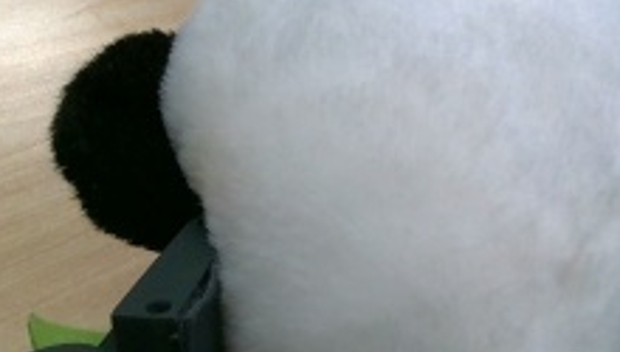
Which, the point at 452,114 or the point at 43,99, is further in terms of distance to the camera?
the point at 43,99

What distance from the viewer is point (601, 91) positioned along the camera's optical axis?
87 mm

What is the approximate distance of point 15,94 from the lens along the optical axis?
0.642 ft

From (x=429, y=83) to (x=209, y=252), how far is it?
38mm

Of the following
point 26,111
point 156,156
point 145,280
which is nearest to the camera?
point 145,280

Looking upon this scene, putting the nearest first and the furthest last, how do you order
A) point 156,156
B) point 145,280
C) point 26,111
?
point 145,280, point 156,156, point 26,111

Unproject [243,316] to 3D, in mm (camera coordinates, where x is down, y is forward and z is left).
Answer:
(19, 81, 9)

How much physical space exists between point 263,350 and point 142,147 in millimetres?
50

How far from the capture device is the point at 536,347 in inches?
3.09

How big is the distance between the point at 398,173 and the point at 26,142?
0.135 meters

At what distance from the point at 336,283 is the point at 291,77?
30mm

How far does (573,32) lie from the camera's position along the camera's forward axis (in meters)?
0.088

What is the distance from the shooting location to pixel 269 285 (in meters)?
0.085

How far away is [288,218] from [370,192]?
0.013 meters

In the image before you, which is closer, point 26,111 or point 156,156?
point 156,156

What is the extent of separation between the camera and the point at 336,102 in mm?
88

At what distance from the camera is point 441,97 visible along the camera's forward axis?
0.278ft

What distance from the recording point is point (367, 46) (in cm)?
8.9

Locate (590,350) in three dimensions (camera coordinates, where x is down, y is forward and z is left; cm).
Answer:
(2.4, 7.9, -3.9)

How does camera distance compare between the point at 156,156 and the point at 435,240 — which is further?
the point at 156,156

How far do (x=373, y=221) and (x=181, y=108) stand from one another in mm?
36

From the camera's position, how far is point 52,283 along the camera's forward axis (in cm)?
15.5

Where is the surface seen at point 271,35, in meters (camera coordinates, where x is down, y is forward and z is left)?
(-0.021, 0.094, 0.005)
